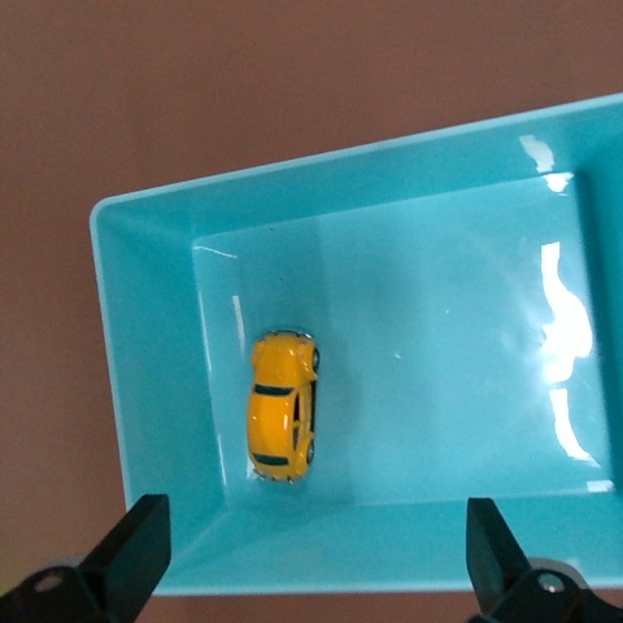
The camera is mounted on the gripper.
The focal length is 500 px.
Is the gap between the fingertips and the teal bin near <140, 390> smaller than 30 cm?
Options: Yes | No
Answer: Yes
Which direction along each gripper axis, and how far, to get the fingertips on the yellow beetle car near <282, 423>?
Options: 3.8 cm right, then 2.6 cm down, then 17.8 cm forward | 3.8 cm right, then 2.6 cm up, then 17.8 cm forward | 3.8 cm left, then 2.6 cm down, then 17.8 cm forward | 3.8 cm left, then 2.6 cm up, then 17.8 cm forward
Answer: 3.8 cm left, then 2.6 cm down, then 17.8 cm forward
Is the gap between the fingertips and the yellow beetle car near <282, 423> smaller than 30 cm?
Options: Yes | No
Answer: Yes
